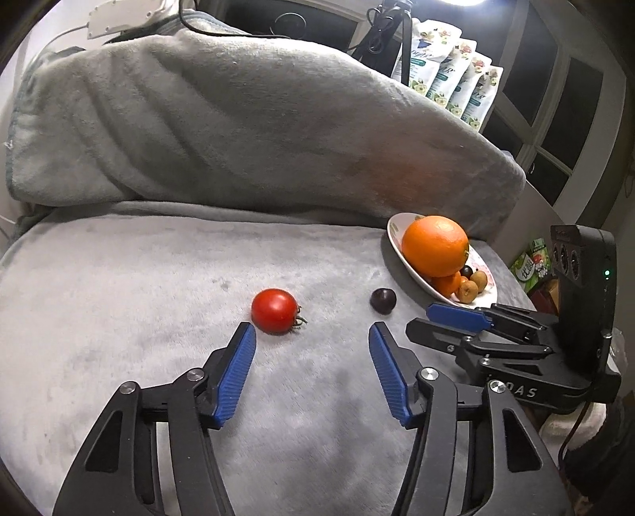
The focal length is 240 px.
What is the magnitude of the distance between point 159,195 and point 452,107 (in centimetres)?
58.6

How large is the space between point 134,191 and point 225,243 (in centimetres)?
12.6

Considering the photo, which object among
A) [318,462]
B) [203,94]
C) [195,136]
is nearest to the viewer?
[318,462]

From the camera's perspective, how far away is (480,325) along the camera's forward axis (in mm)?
161

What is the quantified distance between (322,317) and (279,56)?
232 millimetres

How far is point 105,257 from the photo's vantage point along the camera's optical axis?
16.6 cm

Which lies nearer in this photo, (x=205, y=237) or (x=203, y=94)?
(x=203, y=94)

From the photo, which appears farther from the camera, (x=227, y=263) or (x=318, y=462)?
(x=227, y=263)

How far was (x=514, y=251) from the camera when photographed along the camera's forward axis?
592 millimetres

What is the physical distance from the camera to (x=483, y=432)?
5.0 centimetres

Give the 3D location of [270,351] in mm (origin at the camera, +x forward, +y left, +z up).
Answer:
(166, 30, -63)

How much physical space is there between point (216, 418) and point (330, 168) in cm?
23.9

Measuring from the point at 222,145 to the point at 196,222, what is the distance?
8.6 centimetres

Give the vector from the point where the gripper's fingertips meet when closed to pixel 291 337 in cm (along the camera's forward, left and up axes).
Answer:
(4.9, 1.6, -2.1)

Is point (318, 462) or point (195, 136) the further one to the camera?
point (195, 136)

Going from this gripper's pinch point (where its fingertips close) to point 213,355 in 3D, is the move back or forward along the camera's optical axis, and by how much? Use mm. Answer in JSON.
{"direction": "back", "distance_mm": 38}

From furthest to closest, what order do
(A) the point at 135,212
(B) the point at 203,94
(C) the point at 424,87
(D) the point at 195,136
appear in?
(C) the point at 424,87 > (A) the point at 135,212 > (D) the point at 195,136 > (B) the point at 203,94

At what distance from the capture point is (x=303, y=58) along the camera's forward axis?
16.1cm

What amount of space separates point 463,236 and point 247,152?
0.227 metres

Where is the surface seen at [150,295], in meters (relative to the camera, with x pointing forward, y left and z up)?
(0.162, 0.129, -0.025)

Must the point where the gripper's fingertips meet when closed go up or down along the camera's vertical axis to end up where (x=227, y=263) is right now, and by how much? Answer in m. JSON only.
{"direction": "up", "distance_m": 0.035}

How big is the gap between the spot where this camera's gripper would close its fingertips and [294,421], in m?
0.067

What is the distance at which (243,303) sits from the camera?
0.615 feet

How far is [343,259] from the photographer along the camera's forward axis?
26.0 centimetres

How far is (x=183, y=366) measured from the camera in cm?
13.6

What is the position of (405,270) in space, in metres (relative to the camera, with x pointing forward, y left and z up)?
(0.281, -0.112, -0.008)

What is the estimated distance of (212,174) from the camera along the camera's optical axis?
0.726ft
